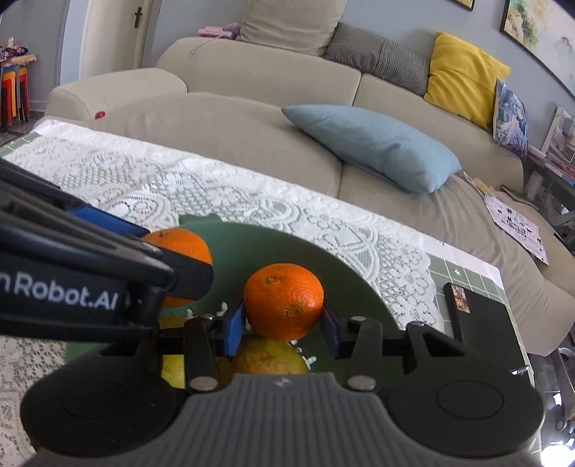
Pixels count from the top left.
(1) Quick one: depth of the spot at 108,419? Measure in inches.
Solution: 1.5 inches, roughly.
(2) how far between the spot at 171,93 and the spot at 162,37
Measure in inches.
Solution: 25.6 inches or so.
(3) Please identify which of the spot at 162,37 and the spot at 171,93 is nearest the camera.
Solution: Going with the spot at 171,93.
(4) Which would the camera see as farther away: the spot at 335,207 or the spot at 133,60?
Solution: The spot at 133,60 is the farther one.
(5) Looking at this photo, what's the depth of the spot at 440,222? Measure in inches.
Solution: Maybe 20.8 inches.
(6) Checking: how far is the spot at 78,153 from the spot at 133,60? Measure in inches.
Solution: They're about 110.8 inches apart.
(7) Please tell me the depth of the spot at 78,153 as seen from the camera. Measure in inches.
Solution: Approximately 15.6 inches.
(8) I'm wondering how far the spot at 440,222 is from the spot at 335,207. Measure in inches.
Solution: Estimated: 10.9 inches.
